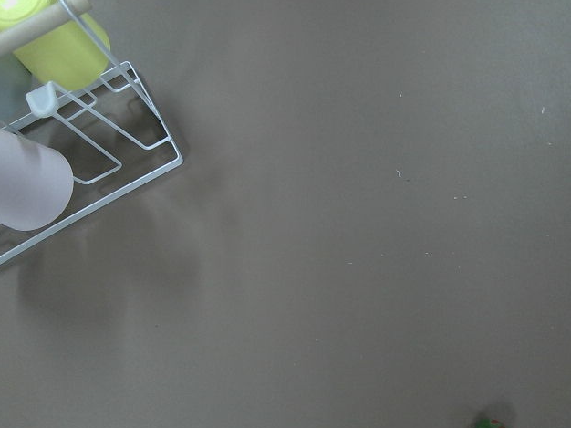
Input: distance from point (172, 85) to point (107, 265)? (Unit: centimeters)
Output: 20.8
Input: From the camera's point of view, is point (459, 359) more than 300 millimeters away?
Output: yes
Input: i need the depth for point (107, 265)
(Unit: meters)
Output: 0.436
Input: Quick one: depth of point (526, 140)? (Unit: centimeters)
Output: 43.6
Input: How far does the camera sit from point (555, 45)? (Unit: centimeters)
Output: 45.6
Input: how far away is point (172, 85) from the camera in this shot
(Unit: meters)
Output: 0.474
